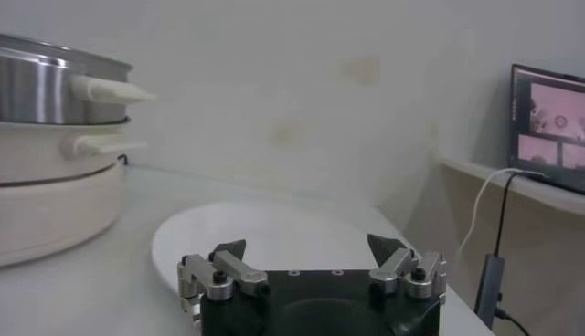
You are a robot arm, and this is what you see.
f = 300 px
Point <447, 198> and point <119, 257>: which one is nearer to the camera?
point <119, 257>
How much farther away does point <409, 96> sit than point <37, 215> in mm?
433mm
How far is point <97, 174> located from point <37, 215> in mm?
77mm
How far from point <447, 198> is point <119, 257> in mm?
768mm
